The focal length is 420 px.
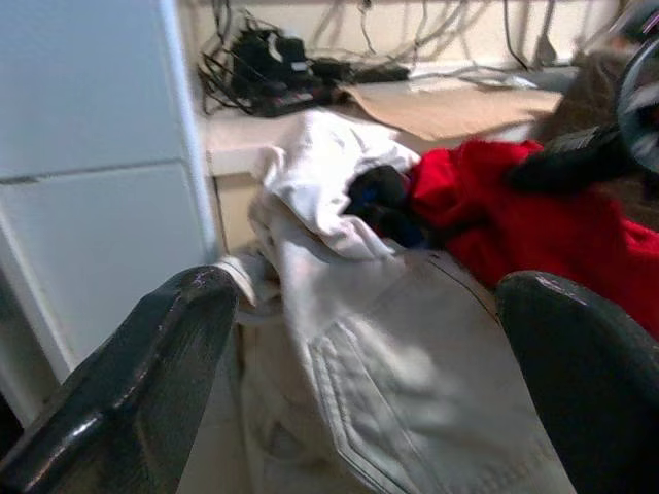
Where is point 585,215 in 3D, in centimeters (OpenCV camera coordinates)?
(15.0, -2.0, 24.9)

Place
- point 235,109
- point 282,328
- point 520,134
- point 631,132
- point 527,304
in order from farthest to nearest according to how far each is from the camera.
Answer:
point 235,109
point 520,134
point 282,328
point 631,132
point 527,304

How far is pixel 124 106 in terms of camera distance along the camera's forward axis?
26.6cm

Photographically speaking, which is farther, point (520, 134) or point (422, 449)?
point (520, 134)

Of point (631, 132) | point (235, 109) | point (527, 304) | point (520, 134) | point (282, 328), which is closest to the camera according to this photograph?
point (527, 304)

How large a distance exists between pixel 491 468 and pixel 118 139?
0.312 metres

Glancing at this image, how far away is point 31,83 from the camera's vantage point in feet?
0.794

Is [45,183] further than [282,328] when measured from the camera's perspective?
No

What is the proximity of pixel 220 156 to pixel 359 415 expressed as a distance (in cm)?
43.8

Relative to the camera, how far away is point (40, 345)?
0.319 metres

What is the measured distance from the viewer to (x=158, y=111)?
0.276 metres

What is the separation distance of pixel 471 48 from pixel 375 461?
1051 millimetres

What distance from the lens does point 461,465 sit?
24.6 centimetres

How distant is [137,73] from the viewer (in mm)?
261

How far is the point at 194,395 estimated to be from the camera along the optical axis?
76 millimetres

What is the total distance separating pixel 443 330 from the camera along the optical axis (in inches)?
11.31

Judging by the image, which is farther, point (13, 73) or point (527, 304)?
point (13, 73)

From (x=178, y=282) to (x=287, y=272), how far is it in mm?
225

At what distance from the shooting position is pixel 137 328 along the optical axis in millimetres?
67

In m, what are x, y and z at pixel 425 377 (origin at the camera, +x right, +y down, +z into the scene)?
(0.057, 0.081, 0.262)

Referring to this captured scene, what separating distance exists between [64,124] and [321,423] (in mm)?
254

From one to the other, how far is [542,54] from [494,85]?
0.342m

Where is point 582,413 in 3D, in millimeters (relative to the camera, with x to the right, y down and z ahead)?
(43, 29, 72)
